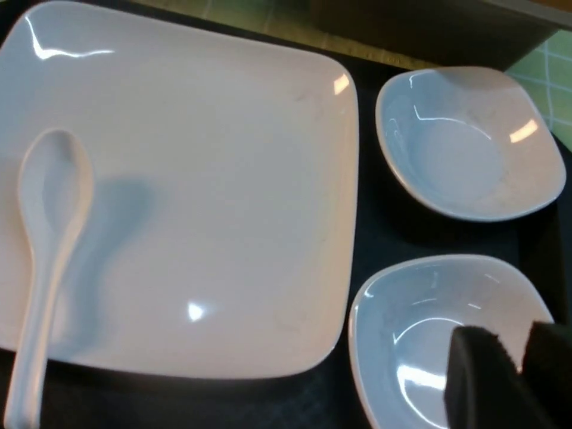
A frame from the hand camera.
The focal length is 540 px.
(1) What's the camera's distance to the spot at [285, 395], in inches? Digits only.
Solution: 11.8
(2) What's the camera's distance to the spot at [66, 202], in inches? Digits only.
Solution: 13.2
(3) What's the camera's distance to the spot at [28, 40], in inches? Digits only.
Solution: 14.5
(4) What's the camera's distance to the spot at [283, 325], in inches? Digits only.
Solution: 12.4
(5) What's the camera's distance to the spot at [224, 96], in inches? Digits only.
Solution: 15.4
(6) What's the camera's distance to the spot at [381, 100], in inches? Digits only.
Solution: 15.0
